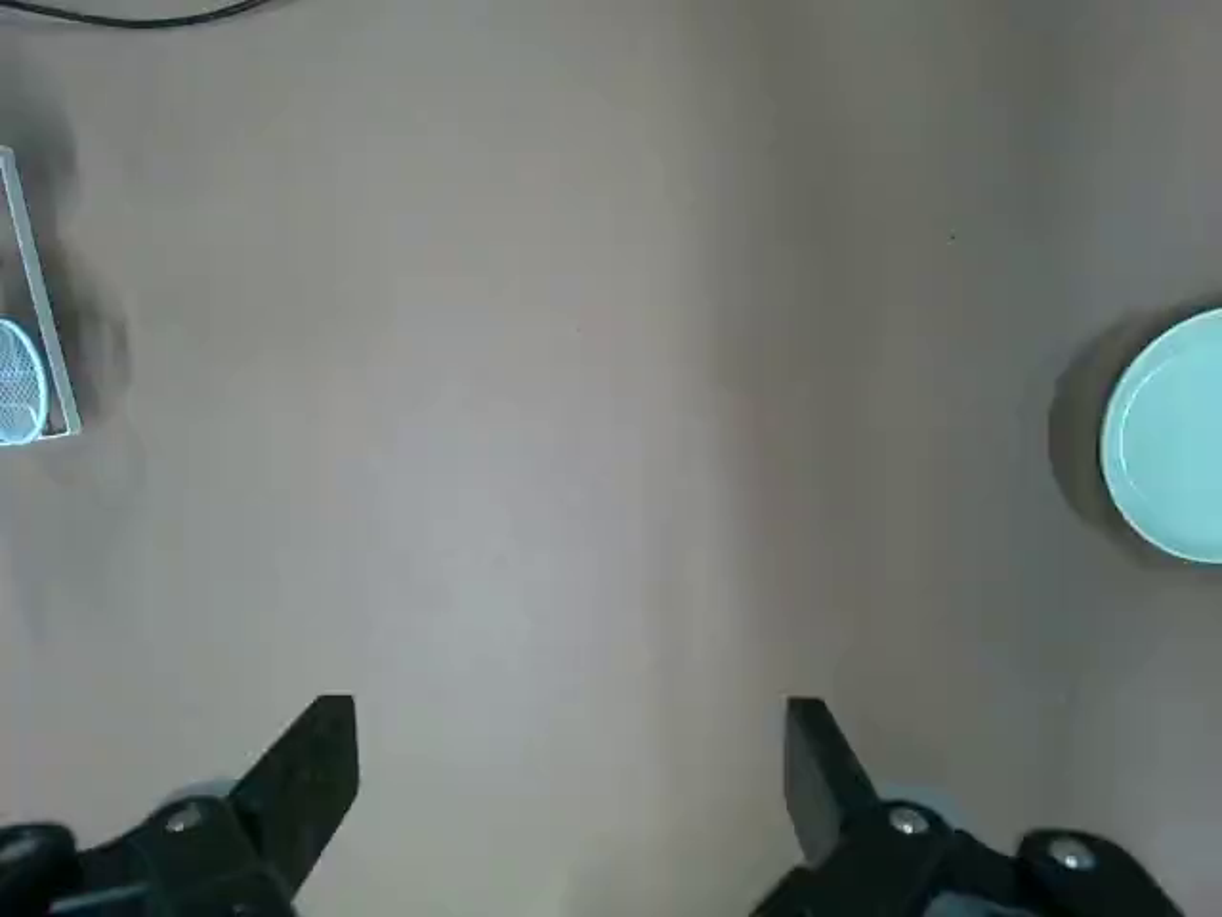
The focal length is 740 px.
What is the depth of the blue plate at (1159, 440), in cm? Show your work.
Real size ≈ 16.7 cm
Opposite edges: (1160, 335), (1160, 549)
Apparent size = 549 − 335 = 214 px
Distance from the camera = focal length × real size ÷ apparent size = 740 × 16.7 ÷ 214 = 57.7 cm
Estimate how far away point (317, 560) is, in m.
0.613
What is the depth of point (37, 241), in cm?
58.4
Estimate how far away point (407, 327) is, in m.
0.587
